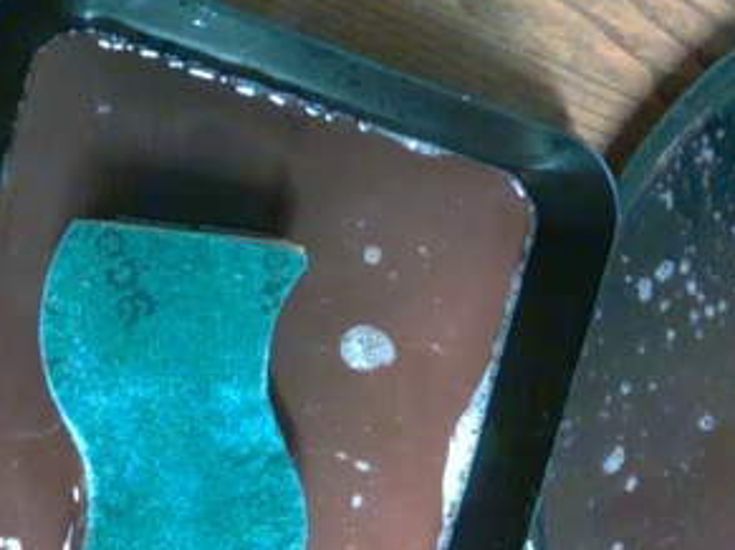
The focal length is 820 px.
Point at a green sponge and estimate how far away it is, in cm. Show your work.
Pixel: (175, 427)
Edge pixels: (70, 427), (279, 425)
Span in the image = √((279 − 70)² + (427 − 425)²) = 209 px
Real span ≈ 5.8 cm
Depth = focal length × real span / span in the image = 820 × 5.8 / 209 = 22.8 cm
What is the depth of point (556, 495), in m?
0.298
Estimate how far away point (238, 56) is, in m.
0.246
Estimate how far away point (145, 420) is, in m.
0.228
